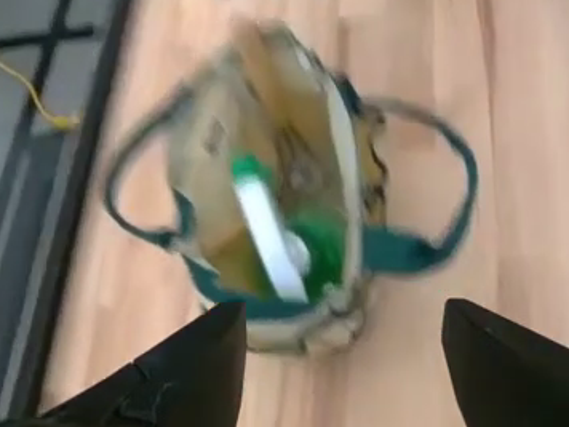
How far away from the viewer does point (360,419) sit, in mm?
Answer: That's 374 mm.
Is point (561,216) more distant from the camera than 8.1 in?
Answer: yes
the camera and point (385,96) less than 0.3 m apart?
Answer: no
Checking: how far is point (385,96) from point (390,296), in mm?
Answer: Best guess: 187 mm.
